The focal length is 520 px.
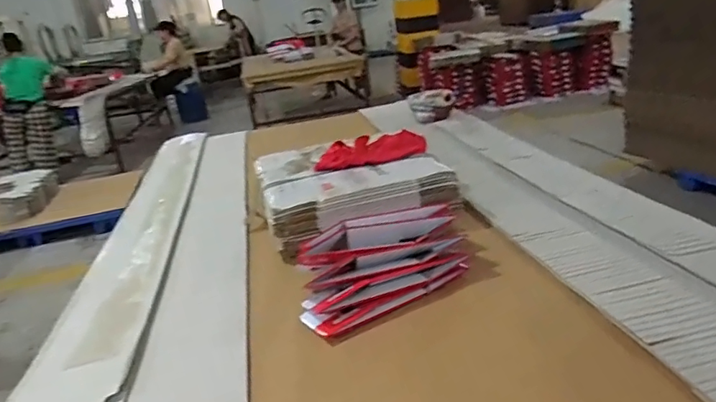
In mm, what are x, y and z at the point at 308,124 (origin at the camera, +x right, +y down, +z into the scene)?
(-252, -387, 2604)

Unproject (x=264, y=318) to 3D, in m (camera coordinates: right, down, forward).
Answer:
(-0.181, 0.228, 1.001)

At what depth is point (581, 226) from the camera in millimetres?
1172

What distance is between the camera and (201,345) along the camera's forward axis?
0.914 m

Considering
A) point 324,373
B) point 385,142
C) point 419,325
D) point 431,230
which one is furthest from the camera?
point 385,142

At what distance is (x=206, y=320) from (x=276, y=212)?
1.017 feet

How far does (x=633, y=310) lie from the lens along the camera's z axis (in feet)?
3.207

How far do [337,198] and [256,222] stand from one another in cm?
32.2

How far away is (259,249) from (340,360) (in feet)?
1.760

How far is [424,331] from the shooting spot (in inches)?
35.81

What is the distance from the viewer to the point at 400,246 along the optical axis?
1053mm

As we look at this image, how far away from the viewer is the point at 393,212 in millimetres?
1200

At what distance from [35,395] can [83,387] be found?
7.4 centimetres

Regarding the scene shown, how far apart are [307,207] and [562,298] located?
1.895 feet

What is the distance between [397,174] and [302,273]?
36.6cm

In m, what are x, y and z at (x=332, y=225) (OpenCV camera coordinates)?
(-0.059, 0.055, 1.183)

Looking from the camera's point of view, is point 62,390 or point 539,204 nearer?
point 62,390

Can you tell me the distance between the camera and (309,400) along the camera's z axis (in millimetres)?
769

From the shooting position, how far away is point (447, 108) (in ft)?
7.480

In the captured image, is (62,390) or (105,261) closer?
(62,390)

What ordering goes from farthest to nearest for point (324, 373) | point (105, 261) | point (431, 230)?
point (105, 261), point (431, 230), point (324, 373)

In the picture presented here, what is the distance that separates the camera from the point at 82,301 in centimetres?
110.7

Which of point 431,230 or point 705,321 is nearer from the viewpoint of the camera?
point 705,321
